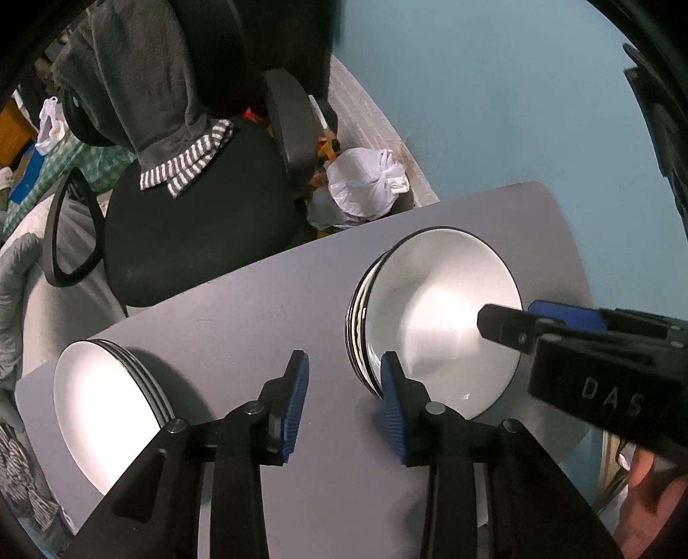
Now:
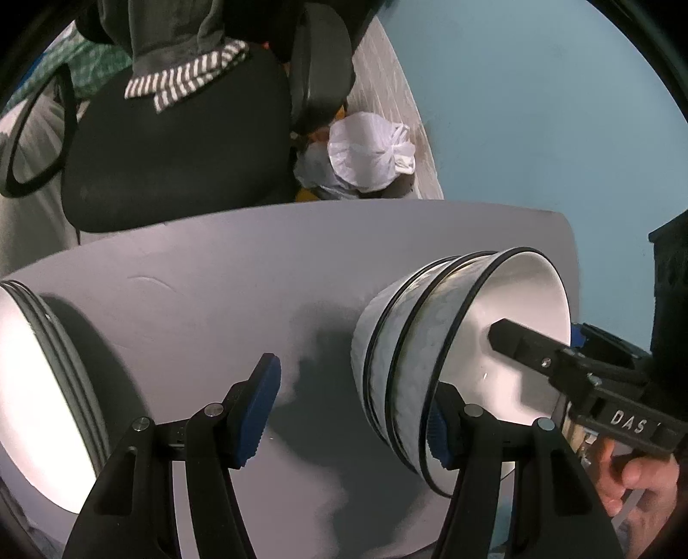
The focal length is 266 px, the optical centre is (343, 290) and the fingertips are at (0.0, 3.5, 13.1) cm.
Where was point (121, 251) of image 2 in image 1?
[179, 307]
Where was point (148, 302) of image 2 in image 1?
[205, 339]
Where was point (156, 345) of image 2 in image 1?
[215, 368]
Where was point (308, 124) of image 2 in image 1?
[298, 179]
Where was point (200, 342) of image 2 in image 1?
[246, 361]
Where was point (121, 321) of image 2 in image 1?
[187, 356]
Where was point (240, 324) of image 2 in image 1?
[272, 342]
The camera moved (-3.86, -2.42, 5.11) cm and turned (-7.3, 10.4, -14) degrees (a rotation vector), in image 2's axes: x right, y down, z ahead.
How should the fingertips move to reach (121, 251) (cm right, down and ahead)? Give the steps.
Same point in image 1: (179, 307)
Lens distortion: too large to triangulate
Depth by eye ≈ 12.0 cm
Right of the camera ≈ -13.8 cm
Down from the camera ≈ -2.4 cm
From the fingertips = (right, down, depth) − fingertips = (-13.8, -2.4, 12.0) − (0.0, 3.5, 13.1) = (-13.8, -5.9, -1.1) cm
If I closed now, would that point be between the fingertips? no
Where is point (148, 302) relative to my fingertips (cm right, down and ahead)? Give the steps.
Same point in image 1: (205, 339)
Lens distortion: large, but it has little effect on this depth
Without the rotation = (205, 339) rotated by (7.3, -10.4, 14) degrees = (134, 264)
Parallax in y = 264 − 302 = -38 px
Pixels from centre = 264 − 290 = -26 px
Depth = (focal length × move down − pixels from centre × move ahead) / parallax = (266 × (-2.42) − (-26) × 5.11) / (-38) = (-643.72 − (-132.86)) / (-38) = -510.86 / (-38) = 13.4 cm
Right of the camera ≈ -12.3 cm
Down from the camera ≈ 0.8 cm
From the fingertips = (right, down, depth) − fingertips = (-12.3, 0.8, 13.4) − (0.0, 3.5, 13.1) = (-12.3, -2.7, 0.3) cm
If I closed now, would that point be between the fingertips? no
